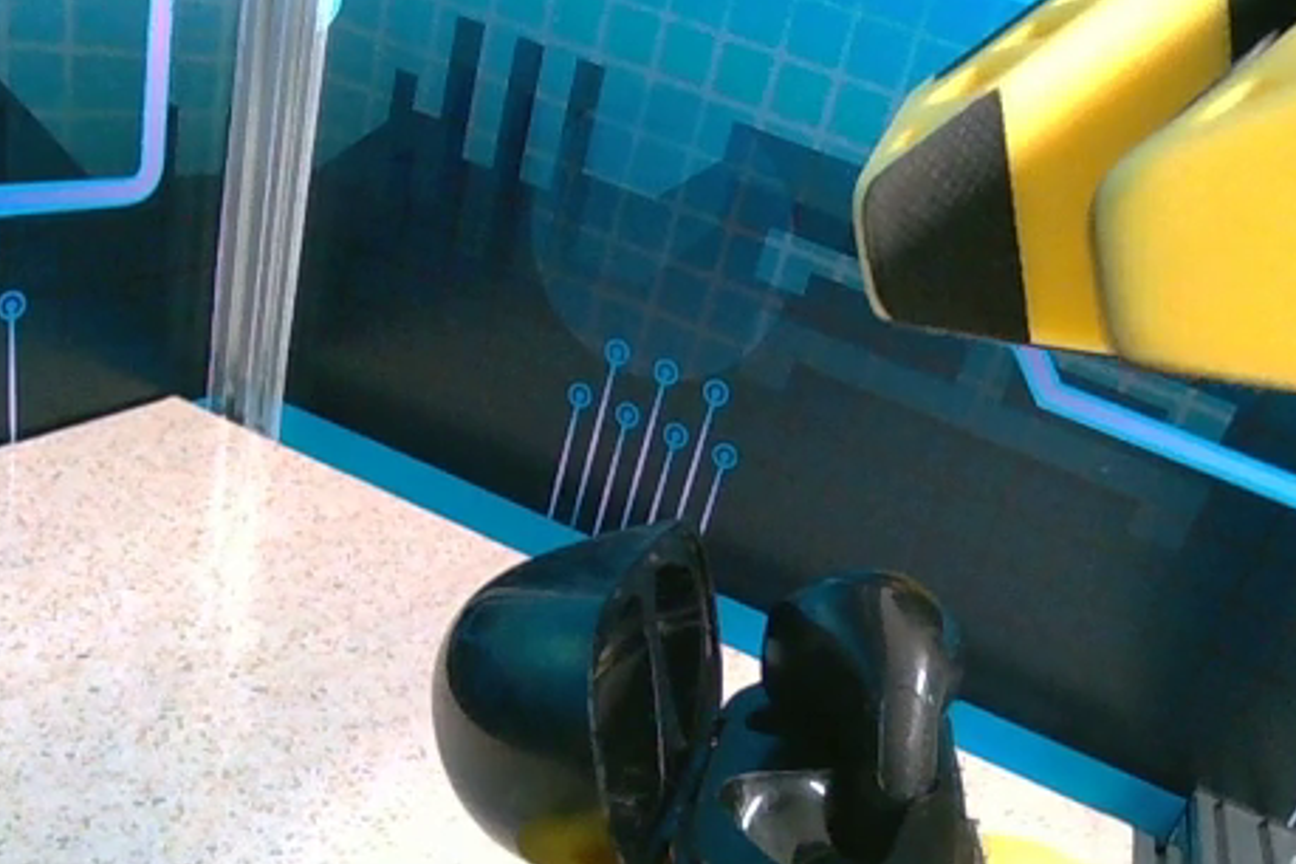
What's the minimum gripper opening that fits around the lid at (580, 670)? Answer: 2.1cm.
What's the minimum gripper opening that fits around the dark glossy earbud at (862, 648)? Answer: 1.3cm.
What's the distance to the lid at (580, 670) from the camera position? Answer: 7.7cm.
